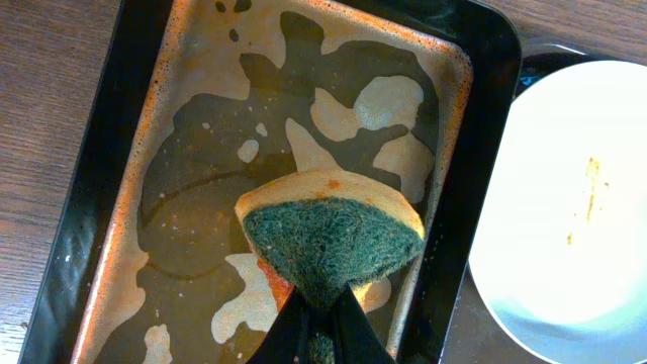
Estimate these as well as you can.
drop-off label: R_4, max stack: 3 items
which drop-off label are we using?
The drop-off label is R_4.
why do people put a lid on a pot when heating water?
It keeps the heat in so the water boils faster.
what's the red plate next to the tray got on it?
plate's white, with yellowish smears
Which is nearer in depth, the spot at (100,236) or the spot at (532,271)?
the spot at (100,236)
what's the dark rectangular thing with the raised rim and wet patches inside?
It's a dark baking tray with some liquid in it.
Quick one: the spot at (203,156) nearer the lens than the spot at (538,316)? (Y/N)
Y
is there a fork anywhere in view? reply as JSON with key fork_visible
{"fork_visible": false}
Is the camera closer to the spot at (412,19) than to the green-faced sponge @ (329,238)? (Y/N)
N
